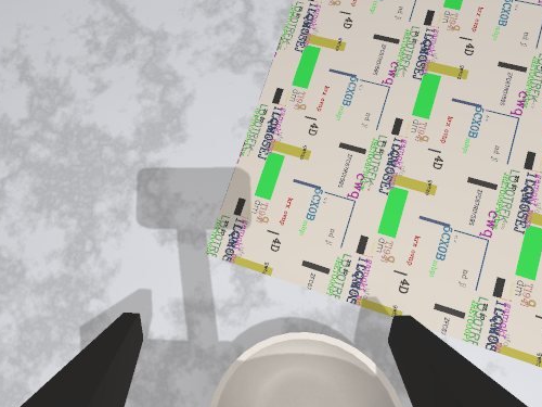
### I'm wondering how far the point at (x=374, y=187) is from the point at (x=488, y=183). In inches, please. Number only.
2.3

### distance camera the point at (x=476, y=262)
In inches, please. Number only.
7.6

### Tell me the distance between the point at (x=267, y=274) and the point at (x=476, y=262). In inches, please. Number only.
4.3

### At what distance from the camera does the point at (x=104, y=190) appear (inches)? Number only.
8.2

